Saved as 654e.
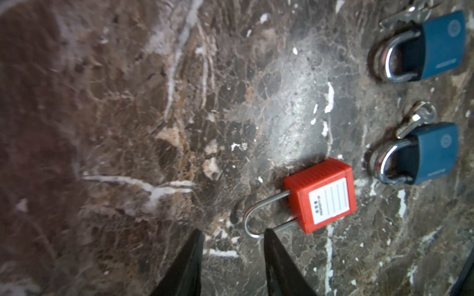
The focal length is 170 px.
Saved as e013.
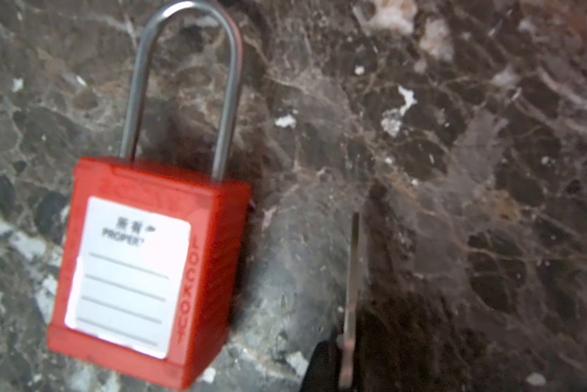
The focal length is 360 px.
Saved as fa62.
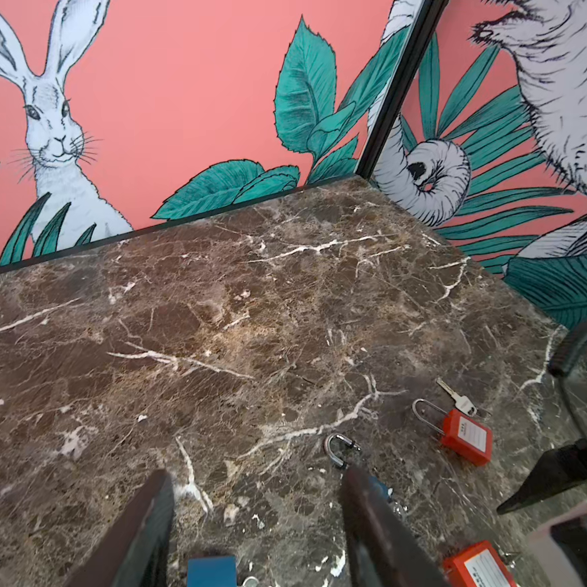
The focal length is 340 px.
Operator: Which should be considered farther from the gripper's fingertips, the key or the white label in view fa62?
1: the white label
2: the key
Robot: 2
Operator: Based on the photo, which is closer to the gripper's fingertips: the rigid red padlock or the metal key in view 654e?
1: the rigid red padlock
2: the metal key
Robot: 1
